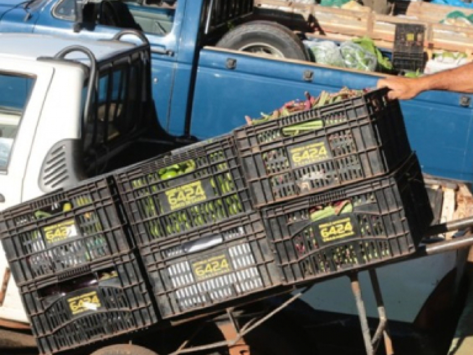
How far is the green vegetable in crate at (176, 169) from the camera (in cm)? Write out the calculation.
Opposite edges: (159, 176), (195, 163)
Actual span ≈ 16.3 cm
Span in pixels = sqrt((195 - 159)^2 + (176 - 163)^2) = 38 px
Focal length ≈ 990 px
Depth = focal length * actual span / span in pixels = 990 * 16.3 / 38 = 424.7 cm
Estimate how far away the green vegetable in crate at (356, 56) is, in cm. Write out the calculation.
Opposite edges: (340, 52), (377, 59)
Actual span ≈ 32.7 cm
Span in pixels = sqrt((377 - 340)^2 + (59 - 52)^2) = 38 px
Depth = focal length * actual span / span in pixels = 990 * 32.7 / 38 = 851.9 cm
